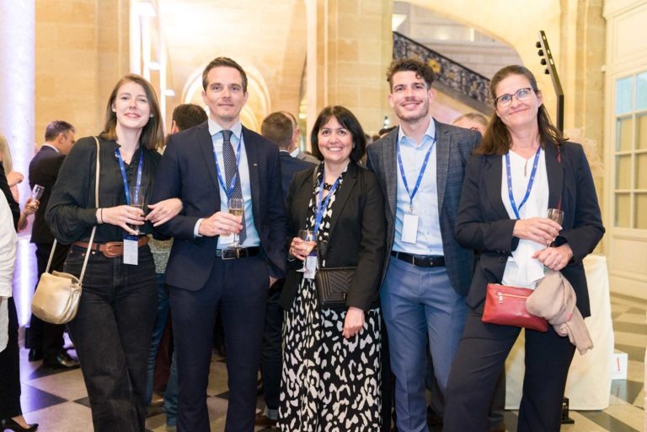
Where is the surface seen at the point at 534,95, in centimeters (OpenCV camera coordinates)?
(82, -47, 230)

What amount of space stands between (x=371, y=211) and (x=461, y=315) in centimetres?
60

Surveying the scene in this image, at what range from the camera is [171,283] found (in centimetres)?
247

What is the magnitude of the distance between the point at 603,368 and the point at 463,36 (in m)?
21.5

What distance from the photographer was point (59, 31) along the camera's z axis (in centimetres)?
760

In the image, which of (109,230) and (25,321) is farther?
(25,321)

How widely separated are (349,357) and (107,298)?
1.08 m

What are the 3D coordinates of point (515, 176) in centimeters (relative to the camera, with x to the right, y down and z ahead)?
(74, -15, 230)

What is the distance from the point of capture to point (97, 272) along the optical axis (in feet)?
7.78

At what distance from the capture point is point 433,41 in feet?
66.2

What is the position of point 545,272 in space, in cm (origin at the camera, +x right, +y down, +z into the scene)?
(82, 21, 220)

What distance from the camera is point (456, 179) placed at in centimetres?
257

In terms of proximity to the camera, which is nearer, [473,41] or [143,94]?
[143,94]

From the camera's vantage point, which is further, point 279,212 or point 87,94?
point 87,94

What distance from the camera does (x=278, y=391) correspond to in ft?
11.3

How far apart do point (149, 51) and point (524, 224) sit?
13.6 m

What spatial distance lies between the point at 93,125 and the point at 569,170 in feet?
21.9

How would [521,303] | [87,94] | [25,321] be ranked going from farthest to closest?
[87,94]
[25,321]
[521,303]

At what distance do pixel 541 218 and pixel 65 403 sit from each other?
3.12m

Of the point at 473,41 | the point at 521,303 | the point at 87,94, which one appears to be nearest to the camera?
the point at 521,303

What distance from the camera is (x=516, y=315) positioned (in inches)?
83.3

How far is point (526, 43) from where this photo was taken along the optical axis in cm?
1028

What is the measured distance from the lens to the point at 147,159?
259 cm
